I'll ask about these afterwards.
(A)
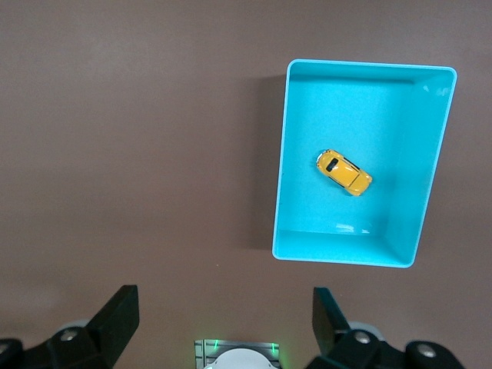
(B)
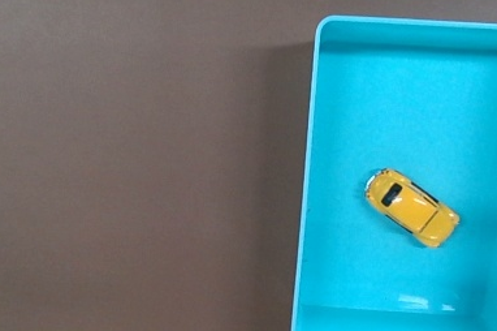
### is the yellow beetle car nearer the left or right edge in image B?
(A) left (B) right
(B) right

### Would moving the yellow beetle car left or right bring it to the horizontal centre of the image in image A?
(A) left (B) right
(A) left

